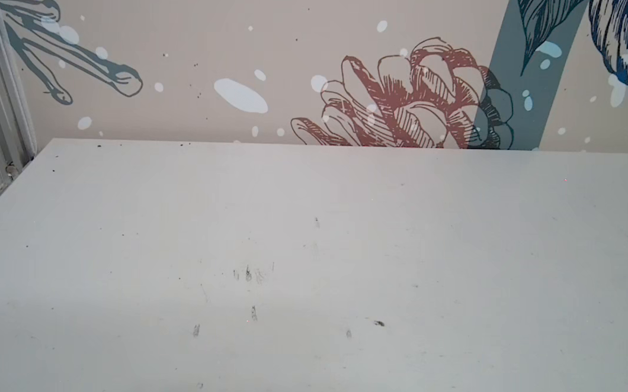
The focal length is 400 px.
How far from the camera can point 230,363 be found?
229mm

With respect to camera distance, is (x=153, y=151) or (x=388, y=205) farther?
(x=153, y=151)

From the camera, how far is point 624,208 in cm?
43.9

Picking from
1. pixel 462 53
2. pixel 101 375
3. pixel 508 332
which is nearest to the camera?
pixel 101 375

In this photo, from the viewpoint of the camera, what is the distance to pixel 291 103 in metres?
0.479

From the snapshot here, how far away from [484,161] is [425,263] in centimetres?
20.8

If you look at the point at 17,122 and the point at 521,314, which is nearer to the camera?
the point at 521,314

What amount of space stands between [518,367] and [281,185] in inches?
9.41

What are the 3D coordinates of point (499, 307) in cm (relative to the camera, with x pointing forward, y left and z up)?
(30.1, -12.7, -7.5)

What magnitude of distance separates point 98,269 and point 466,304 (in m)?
0.269

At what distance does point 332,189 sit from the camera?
40.9 centimetres

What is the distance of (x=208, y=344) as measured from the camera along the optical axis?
23.8 cm

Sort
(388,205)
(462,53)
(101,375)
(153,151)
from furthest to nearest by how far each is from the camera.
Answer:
1. (462,53)
2. (153,151)
3. (388,205)
4. (101,375)

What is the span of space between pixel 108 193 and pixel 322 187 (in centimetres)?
20.9

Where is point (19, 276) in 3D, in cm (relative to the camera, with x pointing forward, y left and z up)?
(26.0, 21.5, -5.4)

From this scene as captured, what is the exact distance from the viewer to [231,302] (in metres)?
0.269

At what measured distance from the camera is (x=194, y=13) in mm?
419

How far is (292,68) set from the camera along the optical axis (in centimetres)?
46.2

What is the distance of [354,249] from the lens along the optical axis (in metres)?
0.334

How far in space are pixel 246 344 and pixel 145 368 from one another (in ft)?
0.204

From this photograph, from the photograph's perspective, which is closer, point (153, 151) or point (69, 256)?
point (69, 256)

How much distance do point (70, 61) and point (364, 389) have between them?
427mm

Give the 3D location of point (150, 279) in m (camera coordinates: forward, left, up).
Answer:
(0.275, 0.120, -0.057)
